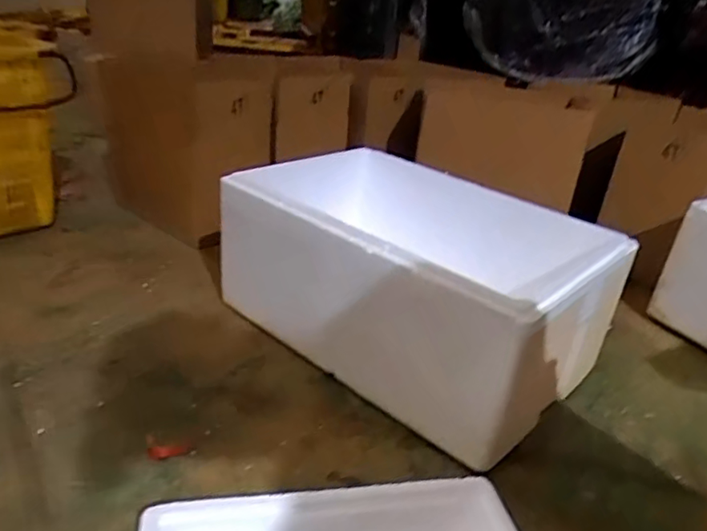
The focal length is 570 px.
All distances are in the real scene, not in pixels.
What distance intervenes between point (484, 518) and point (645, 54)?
1.97 m

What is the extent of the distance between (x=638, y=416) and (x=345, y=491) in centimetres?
49.7

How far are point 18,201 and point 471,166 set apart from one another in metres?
0.99

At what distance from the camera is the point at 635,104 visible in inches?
53.76

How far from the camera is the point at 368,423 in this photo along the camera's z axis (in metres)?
0.75

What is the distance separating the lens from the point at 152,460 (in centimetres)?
66.0

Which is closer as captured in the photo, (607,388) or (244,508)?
(244,508)

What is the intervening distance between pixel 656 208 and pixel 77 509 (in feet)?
4.21

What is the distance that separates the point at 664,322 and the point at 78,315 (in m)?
1.03

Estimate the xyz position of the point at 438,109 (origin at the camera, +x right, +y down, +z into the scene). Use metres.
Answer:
(0.192, -0.354, 1.294)

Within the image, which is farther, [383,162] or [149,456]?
[383,162]

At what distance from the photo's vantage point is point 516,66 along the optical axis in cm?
193.5

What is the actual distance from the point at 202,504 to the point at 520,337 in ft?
1.17

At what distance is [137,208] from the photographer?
1311 millimetres

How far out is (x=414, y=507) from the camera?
58.0 cm

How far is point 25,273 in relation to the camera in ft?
3.30

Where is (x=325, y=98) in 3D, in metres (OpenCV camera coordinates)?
(-0.064, -0.386, 1.315)

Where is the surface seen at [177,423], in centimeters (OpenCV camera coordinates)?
(-22.1, 19.8, 71.6)

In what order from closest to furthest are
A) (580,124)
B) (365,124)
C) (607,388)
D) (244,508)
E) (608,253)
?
(244,508)
(608,253)
(607,388)
(365,124)
(580,124)

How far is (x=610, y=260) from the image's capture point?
30.13 inches

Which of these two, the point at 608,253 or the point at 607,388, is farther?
the point at 607,388

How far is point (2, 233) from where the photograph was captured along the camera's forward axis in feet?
3.77

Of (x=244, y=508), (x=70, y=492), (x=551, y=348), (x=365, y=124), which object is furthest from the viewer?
(x=365, y=124)
